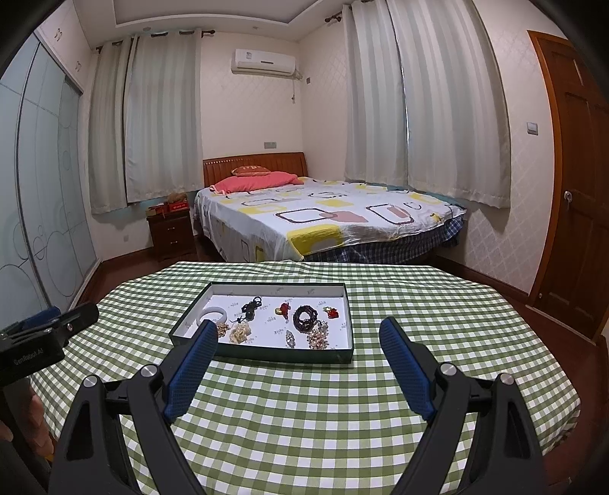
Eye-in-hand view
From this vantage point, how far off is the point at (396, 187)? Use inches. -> In camera coordinates, the point at (396, 187) has a depth of 73.1 in.
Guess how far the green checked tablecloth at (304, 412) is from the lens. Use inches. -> Relative to the camera, the green checked tablecloth at (304, 412) sits at a depth of 10.6 in.
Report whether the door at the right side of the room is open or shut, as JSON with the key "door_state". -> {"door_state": "shut"}
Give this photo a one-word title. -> Bedroom
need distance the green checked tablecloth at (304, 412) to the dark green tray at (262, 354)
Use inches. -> The actual distance between the green checked tablecloth at (304, 412) and the dark green tray at (262, 354) is close to 4.7 in.
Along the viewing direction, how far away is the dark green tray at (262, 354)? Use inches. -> The dark green tray at (262, 354) is at a depth of 13.9 in.
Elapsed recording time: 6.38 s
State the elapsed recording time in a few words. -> 6.38 seconds
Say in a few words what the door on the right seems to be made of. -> Dark reddish-brown wood
